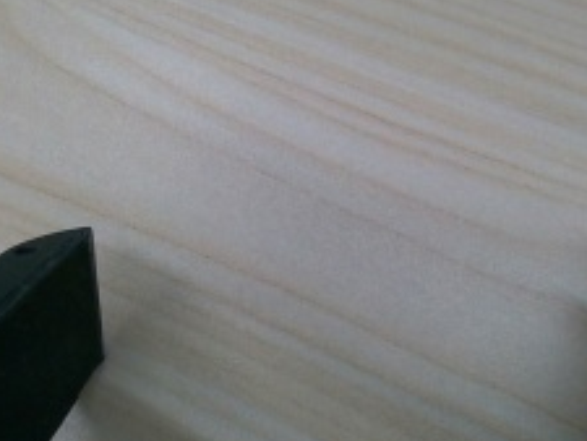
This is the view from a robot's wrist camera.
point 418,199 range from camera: 110 mm.
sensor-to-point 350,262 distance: 105 mm.
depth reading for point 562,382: 94 mm.
